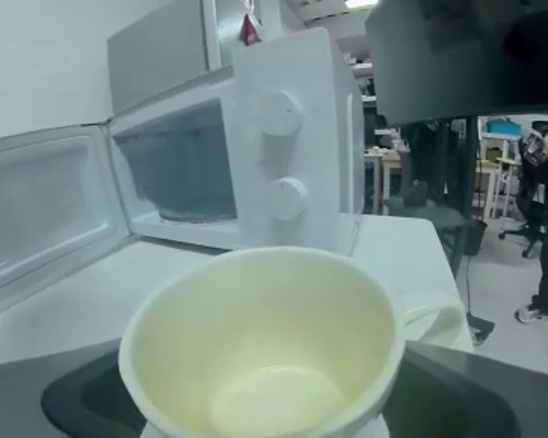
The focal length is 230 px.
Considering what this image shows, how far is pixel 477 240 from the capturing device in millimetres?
1506

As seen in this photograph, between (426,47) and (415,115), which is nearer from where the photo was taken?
(426,47)

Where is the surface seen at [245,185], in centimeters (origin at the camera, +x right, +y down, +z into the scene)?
(-3.1, -3.7, 24.7)

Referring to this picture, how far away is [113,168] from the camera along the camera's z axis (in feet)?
1.30

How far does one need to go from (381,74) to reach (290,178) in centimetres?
137.4

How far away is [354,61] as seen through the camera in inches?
95.75

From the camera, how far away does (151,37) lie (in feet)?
2.13

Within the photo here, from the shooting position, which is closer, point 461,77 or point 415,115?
point 461,77

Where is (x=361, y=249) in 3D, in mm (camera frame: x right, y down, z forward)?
(125, 44, 310)

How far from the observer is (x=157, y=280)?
0.924 feet

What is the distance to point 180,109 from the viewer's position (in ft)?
0.94

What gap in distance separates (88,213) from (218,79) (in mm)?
346

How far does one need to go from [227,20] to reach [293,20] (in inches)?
105.29

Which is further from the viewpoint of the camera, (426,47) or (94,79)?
(94,79)

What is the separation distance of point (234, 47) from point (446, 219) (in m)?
1.00

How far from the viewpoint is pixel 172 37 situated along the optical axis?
62.9 centimetres

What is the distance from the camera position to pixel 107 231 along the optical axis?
0.39 m
